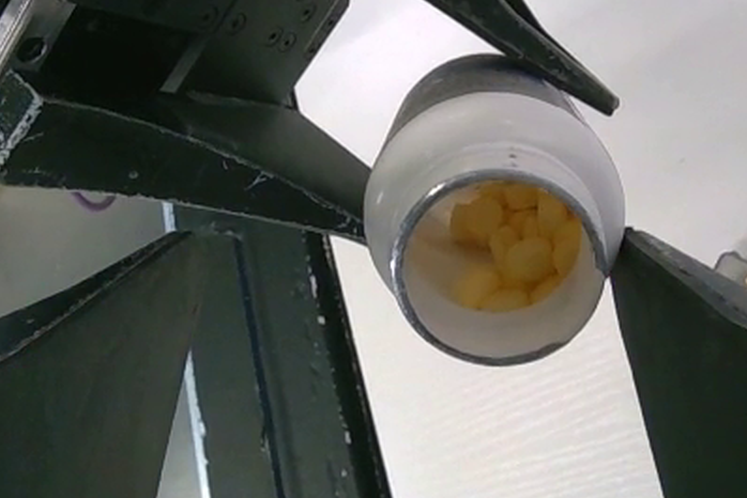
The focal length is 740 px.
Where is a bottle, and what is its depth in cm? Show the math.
Position in the image: (490, 147)
Endpoints: (378, 161), (611, 265)
Span in pixels = √((611 − 378)² + (265 − 161)²) = 255 px
Physical span ≈ 4.7 cm
Distance from the camera = focal length × physical span / span in pixels = 740 × 4.7 / 255 = 13.6 cm
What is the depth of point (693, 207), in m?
0.39
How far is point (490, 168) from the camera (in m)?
0.12
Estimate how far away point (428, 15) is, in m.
0.51
